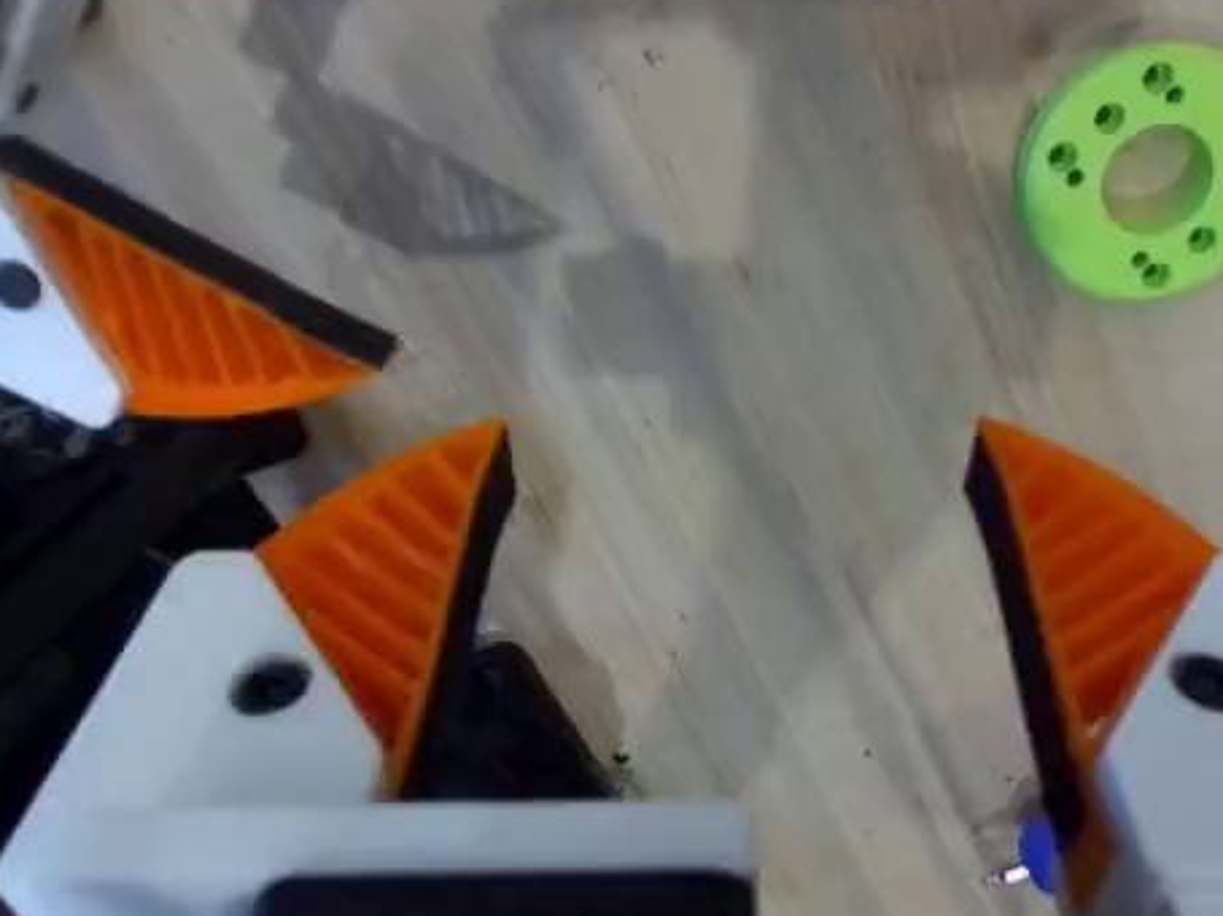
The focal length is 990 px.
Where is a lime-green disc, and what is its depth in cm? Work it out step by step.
Position in the image: (1146, 254)
Endpoints: (1092, 66), (1216, 273)
Size in pixels = √((1216 - 1092)² + (273 - 66)²) = 241 px
Real size ≈ 8.7 cm
Depth = focal length × real size / size in pixels = 990 × 8.7 / 241 = 35.7 cm
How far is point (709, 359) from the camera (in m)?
0.396
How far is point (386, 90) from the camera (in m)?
0.356
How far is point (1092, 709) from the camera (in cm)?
12.3
